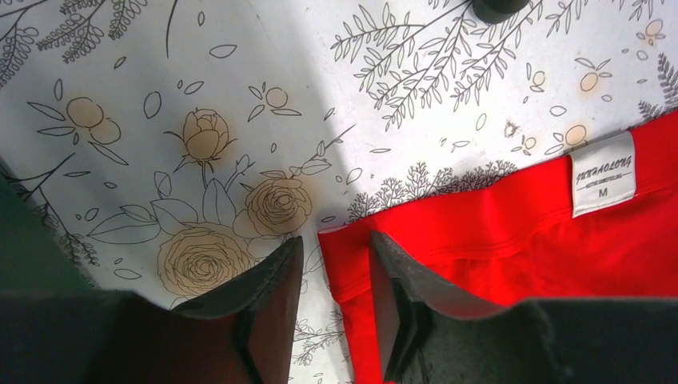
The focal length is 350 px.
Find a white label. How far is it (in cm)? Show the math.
Pixel: (604, 162)
Edges: (572, 182), (634, 164)
Apparent span = √((634 - 572)² + (182 - 164)²) = 65 px
True span ≈ 3.1 cm
Depth = focal length × true span / apparent span = 350 × 3.1 / 65 = 16.7 cm
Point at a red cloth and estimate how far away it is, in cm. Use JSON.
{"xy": [497, 236], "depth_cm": 16.2}
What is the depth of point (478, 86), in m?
0.14
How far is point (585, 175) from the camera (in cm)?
16.8
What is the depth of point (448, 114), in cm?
14.3
